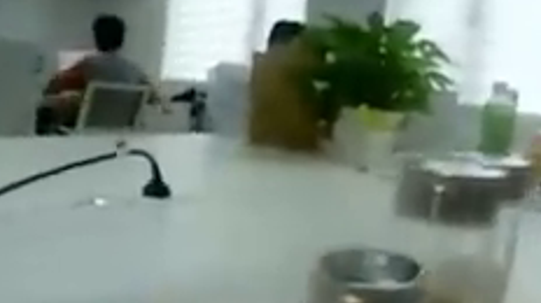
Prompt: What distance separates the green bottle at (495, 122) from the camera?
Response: In this image, the depth of the green bottle at (495, 122) is roughly 85.7 centimetres.

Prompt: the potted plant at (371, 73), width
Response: The potted plant at (371, 73) is approximately 33.3 centimetres in width.

